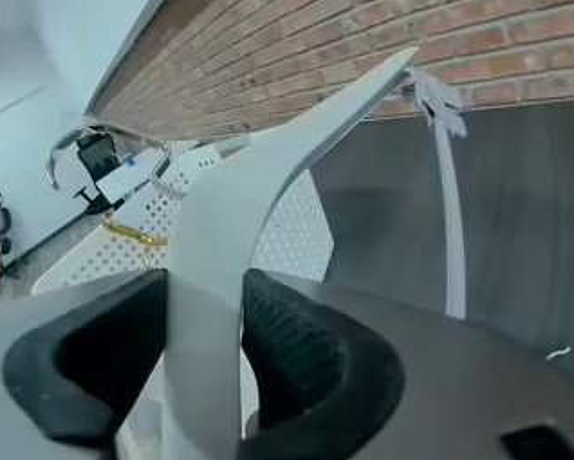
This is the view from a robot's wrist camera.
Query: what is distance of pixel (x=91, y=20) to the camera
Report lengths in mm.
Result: Pixel (x=91, y=20) appears at a camera distance of 988 mm.
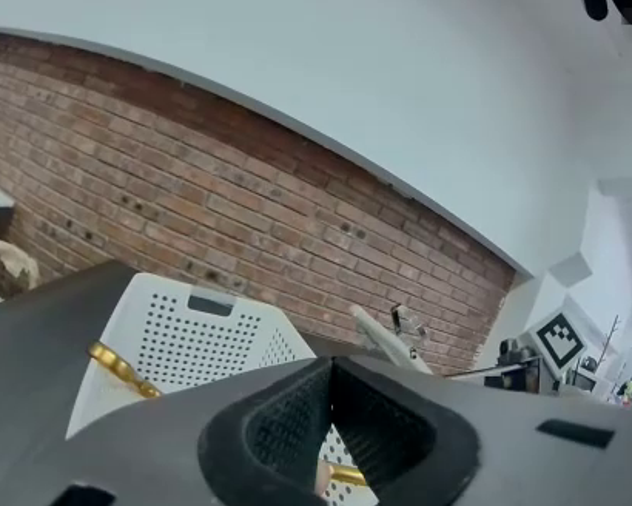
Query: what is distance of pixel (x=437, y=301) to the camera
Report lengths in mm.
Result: Pixel (x=437, y=301) appears at a camera distance of 1037 mm.
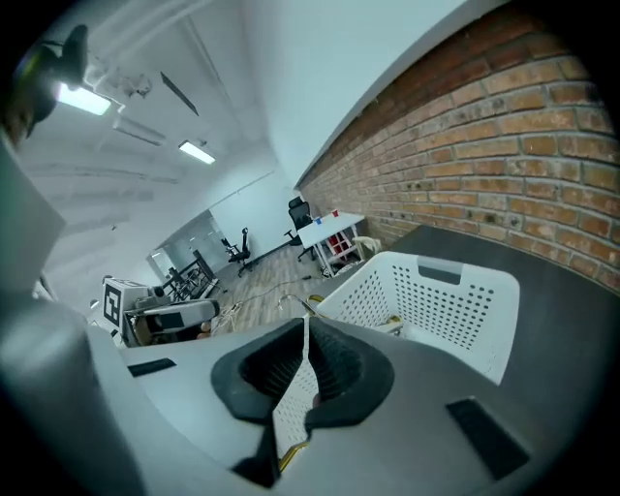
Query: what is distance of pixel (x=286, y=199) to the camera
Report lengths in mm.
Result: Pixel (x=286, y=199) appears at a camera distance of 4034 mm.
